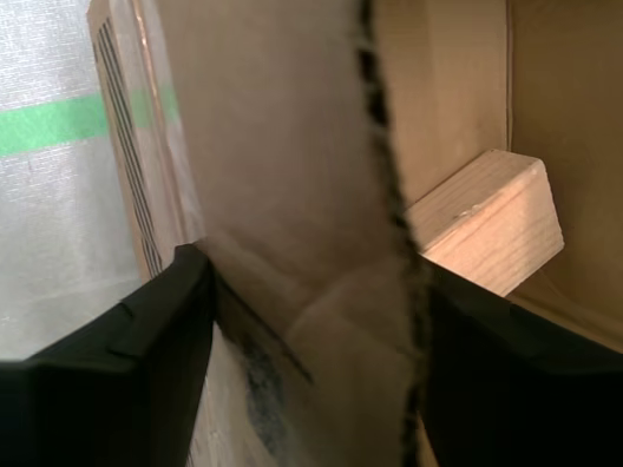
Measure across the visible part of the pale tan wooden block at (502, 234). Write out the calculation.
True span ≈ 6.7 cm
Opposite edges: (456, 173), (531, 273)
Span in pixels = √((531 - 456)² + (273 - 173)²) = 125 px
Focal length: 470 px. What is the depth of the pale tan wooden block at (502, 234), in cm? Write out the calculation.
Distance from the camera = focal length · true span / span in pixels = 470 · 6.7 / 125 = 25.2 cm
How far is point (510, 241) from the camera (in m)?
0.24
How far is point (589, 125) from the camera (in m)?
0.24
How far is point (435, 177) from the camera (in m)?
0.27
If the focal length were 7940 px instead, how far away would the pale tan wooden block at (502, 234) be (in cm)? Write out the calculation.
Distance from the camera = focal length · true span / span in pixels = 7940 · 6.7 / 125 = 425.6 cm
